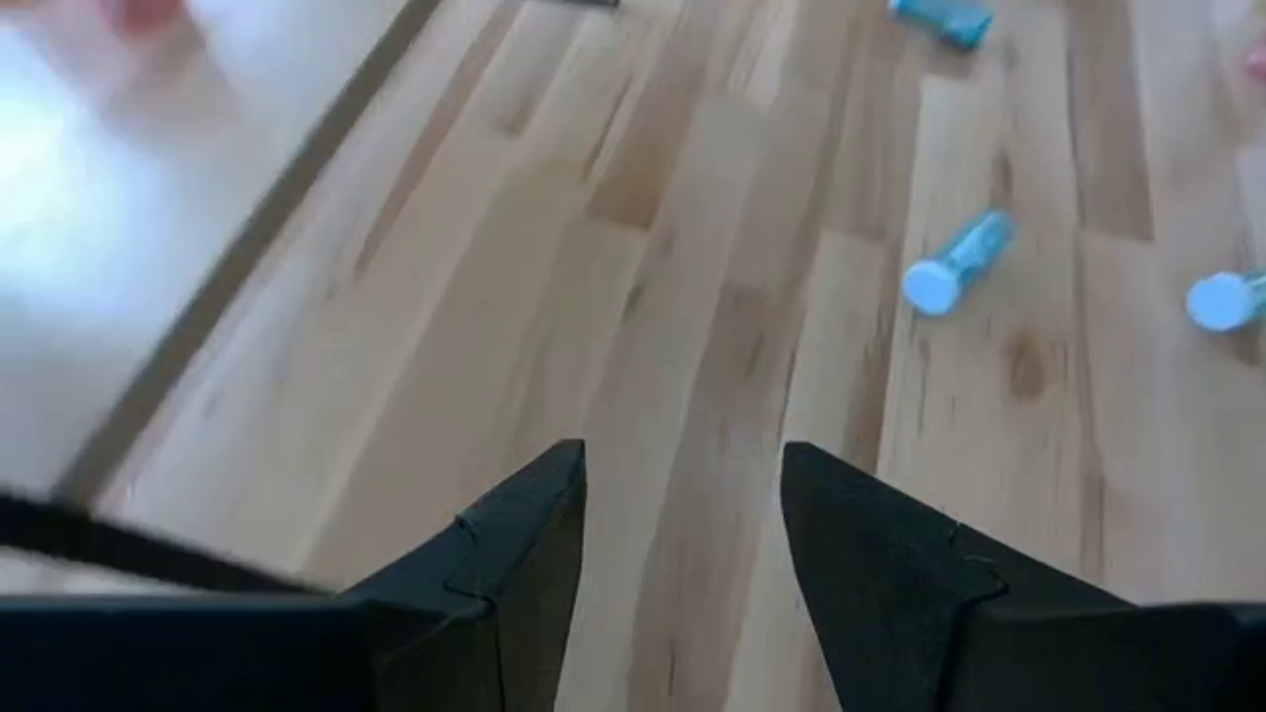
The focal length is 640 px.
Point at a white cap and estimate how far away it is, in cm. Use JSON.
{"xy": [930, 285], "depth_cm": 30.8}
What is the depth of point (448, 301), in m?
0.319
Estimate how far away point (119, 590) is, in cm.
25.4
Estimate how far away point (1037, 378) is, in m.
0.306
